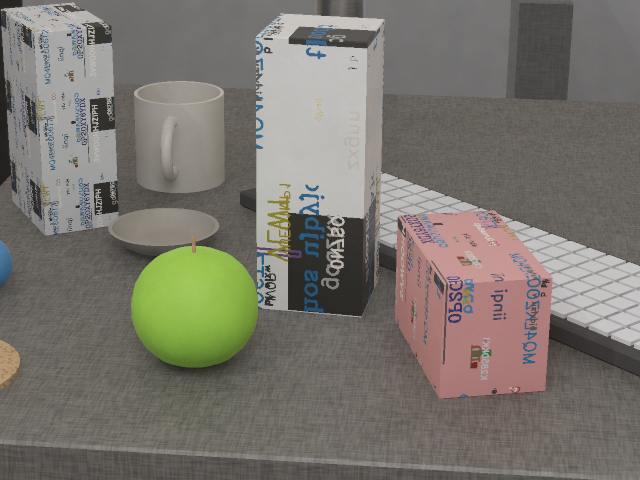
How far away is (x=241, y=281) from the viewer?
3.193ft

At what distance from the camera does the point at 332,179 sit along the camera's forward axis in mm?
1041

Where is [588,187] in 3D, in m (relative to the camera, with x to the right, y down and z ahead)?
(0.234, -0.046, 1.345)

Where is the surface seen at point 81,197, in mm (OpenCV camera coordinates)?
(-189, -34, 1221)

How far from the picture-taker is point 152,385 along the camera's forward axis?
97.1cm

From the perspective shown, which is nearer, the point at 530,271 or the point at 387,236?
the point at 530,271

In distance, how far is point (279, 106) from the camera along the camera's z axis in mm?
1031

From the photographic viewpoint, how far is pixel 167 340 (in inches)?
37.83

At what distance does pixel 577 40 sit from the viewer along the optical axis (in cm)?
403.6

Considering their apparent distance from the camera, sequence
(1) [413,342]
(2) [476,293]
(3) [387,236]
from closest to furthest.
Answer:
1. (2) [476,293]
2. (1) [413,342]
3. (3) [387,236]

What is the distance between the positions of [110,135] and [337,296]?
0.849 feet

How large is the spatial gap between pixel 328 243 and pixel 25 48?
1.002 ft

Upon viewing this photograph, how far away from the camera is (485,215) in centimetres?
104.3

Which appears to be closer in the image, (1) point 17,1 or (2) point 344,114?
(2) point 344,114

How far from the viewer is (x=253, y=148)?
1.44m

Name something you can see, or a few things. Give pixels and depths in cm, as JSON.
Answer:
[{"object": "mug", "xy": [179, 136], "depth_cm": 130.2}]

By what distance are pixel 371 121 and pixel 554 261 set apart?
188 millimetres

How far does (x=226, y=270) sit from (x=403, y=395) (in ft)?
0.45
